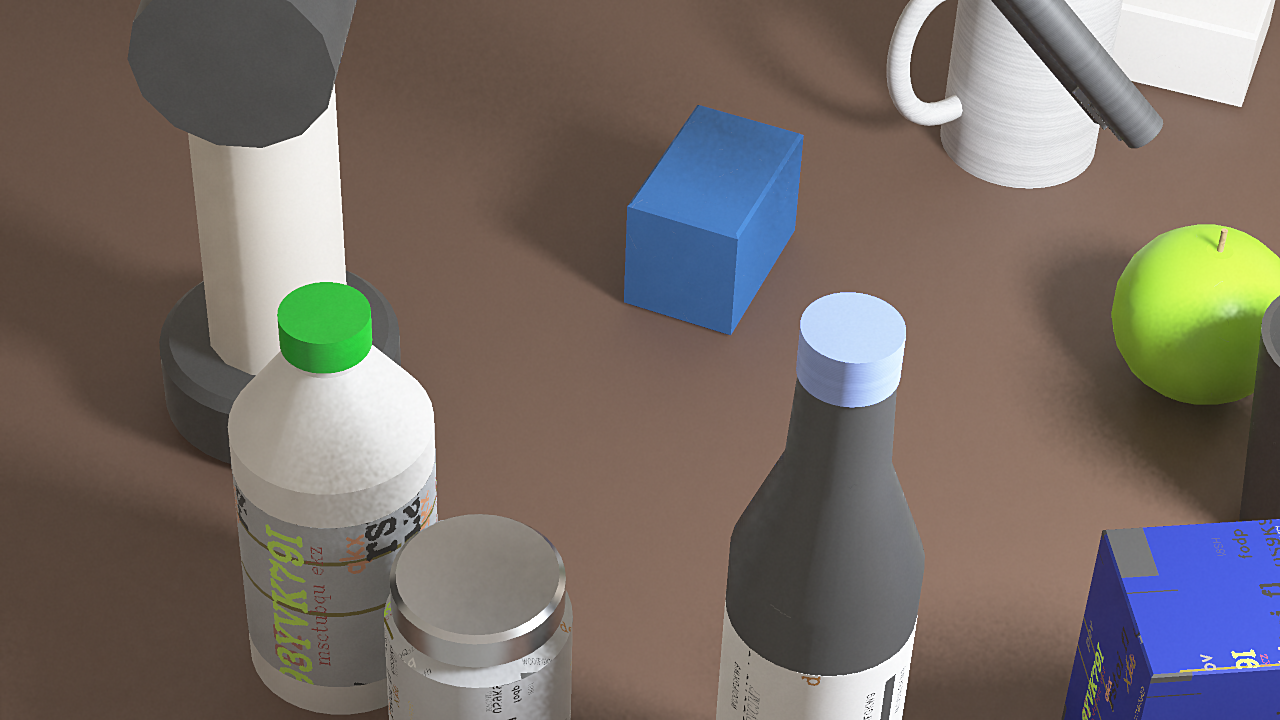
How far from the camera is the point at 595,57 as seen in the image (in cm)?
122.9

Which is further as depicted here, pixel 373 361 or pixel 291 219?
pixel 291 219

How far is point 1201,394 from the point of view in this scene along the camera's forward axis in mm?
1041

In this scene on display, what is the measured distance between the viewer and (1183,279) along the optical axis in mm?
1029

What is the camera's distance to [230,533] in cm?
100.1

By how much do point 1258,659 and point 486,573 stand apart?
24.2 centimetres

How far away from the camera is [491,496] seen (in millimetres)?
1019

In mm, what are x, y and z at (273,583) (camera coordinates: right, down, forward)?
(-124, 76, 901)

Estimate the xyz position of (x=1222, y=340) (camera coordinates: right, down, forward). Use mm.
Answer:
(225, -8, 1024)

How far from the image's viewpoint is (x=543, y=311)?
43.25 inches

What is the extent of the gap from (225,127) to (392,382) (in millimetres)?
116

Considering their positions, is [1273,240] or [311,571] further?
[1273,240]

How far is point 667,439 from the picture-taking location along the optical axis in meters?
1.045

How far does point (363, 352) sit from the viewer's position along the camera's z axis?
0.856 meters

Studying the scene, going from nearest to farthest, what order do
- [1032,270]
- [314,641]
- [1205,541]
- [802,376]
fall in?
[802,376], [1205,541], [314,641], [1032,270]

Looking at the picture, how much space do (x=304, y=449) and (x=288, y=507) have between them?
2.2cm

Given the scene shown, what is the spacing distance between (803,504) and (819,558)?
0.68 inches
